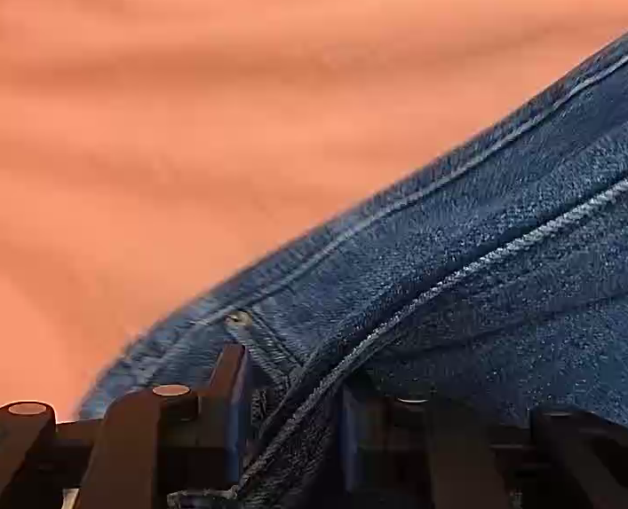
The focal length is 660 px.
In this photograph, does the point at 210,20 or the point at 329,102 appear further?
the point at 210,20

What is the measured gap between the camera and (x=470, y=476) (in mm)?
78

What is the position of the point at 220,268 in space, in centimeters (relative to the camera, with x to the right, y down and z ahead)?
(-3.3, 0.5, 23.2)

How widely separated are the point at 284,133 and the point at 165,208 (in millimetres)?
54

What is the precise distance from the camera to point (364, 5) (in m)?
0.251

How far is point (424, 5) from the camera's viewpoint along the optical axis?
24.0 centimetres

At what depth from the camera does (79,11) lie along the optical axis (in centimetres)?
32.3

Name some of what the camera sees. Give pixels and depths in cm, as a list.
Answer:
- orange bedsheet (116,42): 30.0 cm

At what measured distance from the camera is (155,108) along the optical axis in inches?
10.74

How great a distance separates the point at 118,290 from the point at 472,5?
0.172 metres

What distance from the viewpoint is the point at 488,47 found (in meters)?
0.224

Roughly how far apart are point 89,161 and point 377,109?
0.129 meters

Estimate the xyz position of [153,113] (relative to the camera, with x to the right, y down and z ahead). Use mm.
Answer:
(-69, -60, 273)

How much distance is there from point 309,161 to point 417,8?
0.075 metres

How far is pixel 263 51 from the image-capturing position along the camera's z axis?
0.859ft

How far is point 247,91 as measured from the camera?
0.257 metres

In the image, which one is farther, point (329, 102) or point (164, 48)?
point (164, 48)
